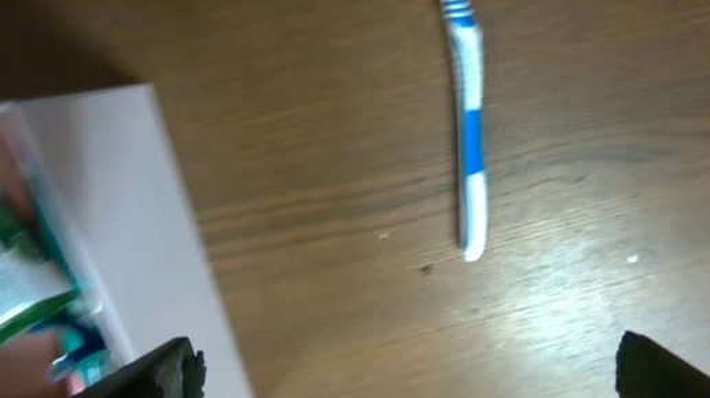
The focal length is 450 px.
Question: Shifting the gripper to the camera's left: is that moving closer to the green packet at column 15, row 290?
Answer: Yes

Question: If the camera pans steadily, which direction, left or right, makes the green packet at column 15, row 290 drop out of view soonest?
Answer: Right

